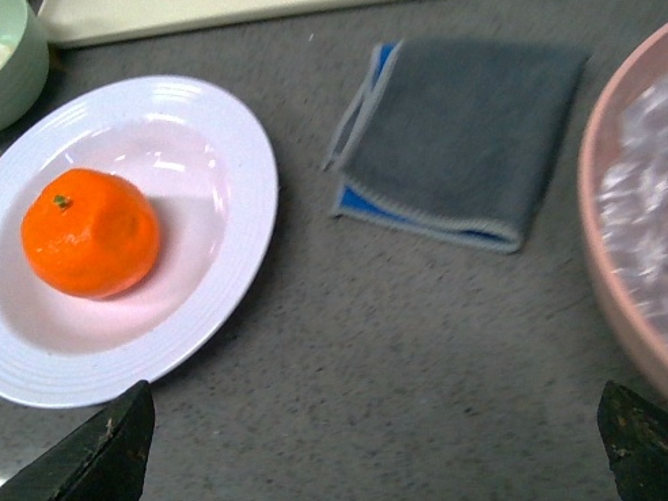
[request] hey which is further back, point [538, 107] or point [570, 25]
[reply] point [570, 25]
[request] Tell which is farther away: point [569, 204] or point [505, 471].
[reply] point [569, 204]
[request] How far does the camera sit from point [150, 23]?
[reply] roughly 44.0 centimeters
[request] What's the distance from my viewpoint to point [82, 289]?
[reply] roughly 30.1 centimeters
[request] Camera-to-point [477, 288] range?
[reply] roughly 28.7 centimeters
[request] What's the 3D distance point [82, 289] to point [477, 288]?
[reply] roughly 21.8 centimeters
